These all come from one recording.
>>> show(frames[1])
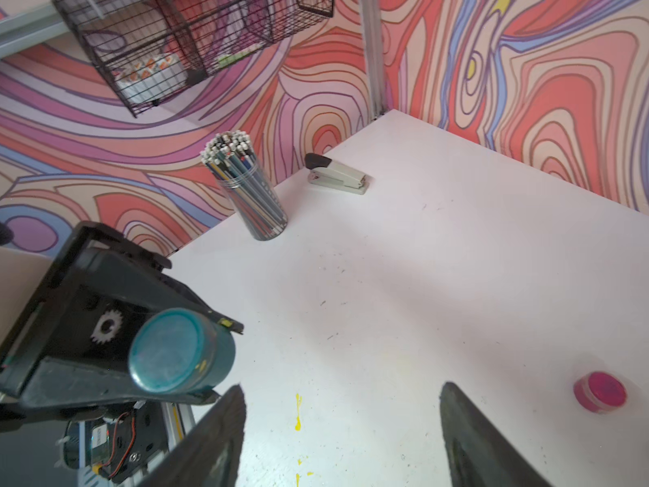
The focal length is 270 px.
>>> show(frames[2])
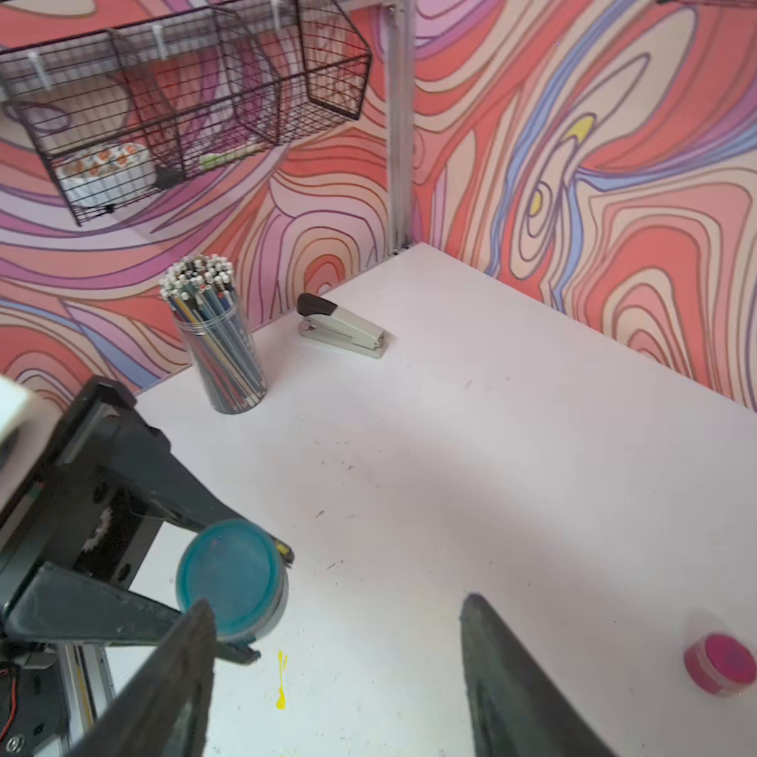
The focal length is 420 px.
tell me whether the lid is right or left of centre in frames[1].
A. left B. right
A
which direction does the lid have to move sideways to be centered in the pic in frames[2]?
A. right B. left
A
